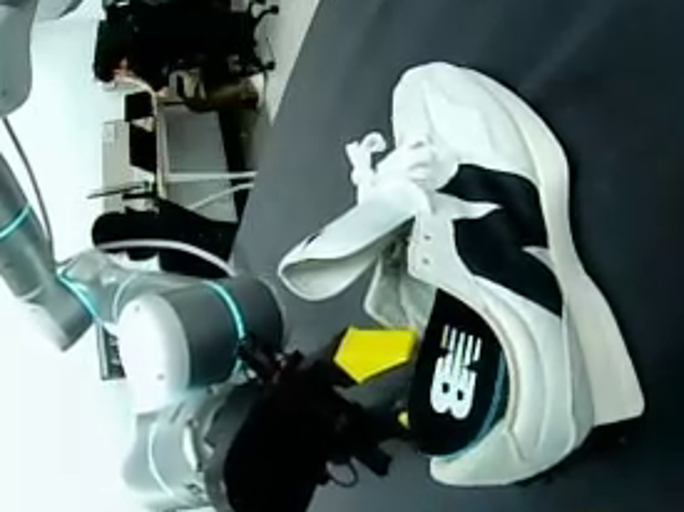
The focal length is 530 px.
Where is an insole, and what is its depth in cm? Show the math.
Pixel: (458, 379)
Edges: (448, 453), (473, 313)
Span in pixels = sqrt((473 - 448)**2 + (453 - 313)**2) = 142 px
True span ~ 7.4 cm
Depth = focal length * true span / span in pixels = 530 * 7.4 / 142 = 27.6 cm
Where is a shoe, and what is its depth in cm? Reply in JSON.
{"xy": [458, 227], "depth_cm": 28.1}
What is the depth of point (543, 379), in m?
0.255
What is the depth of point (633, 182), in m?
0.258
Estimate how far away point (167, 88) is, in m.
3.164
